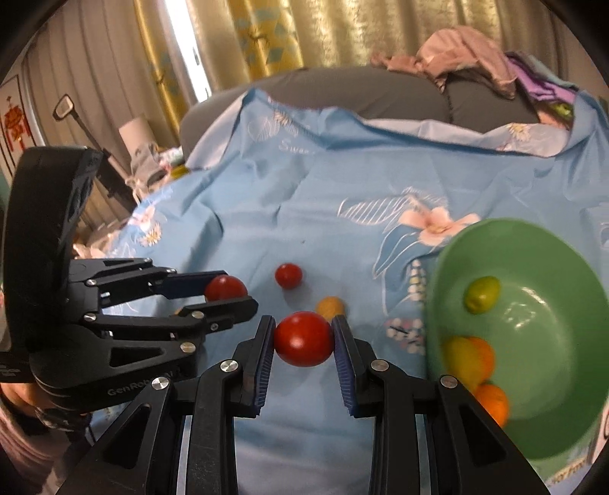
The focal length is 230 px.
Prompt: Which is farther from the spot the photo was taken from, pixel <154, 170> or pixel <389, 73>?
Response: pixel <154, 170>

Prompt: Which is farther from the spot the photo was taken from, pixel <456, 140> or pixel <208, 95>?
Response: pixel <208, 95>

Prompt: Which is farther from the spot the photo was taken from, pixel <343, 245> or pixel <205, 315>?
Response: pixel <343, 245>

